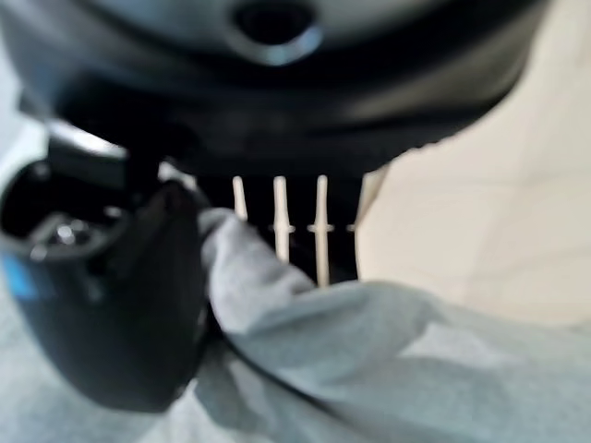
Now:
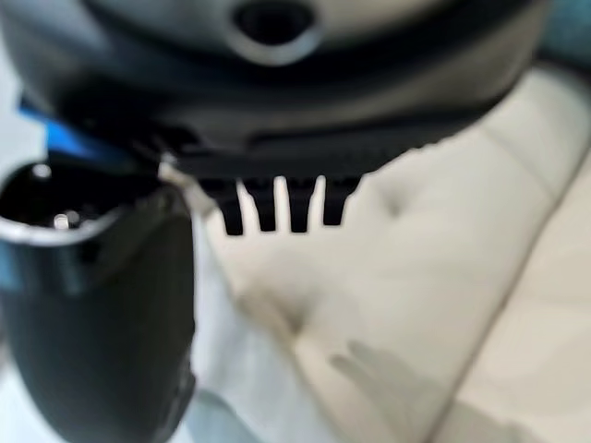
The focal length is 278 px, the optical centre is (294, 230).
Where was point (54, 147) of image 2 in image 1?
on the gripper
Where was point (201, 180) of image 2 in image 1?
on the gripper
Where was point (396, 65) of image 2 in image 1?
on the gripper
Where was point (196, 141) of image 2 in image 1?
on the gripper
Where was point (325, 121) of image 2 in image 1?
on the gripper
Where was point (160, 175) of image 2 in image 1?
on the gripper
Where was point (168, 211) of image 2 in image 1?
on the gripper
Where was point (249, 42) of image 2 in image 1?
on the gripper
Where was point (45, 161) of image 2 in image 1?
on the gripper
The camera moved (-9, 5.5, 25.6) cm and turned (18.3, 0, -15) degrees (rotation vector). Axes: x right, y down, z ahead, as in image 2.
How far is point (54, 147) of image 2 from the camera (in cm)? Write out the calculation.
In image 1: it moves with the camera, so can't triangulate
Estimated depth ≈ 5.9 cm
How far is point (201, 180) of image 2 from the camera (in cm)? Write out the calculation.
In image 1: it moves with the camera, so can't triangulate
Estimated depth ≈ 9.9 cm
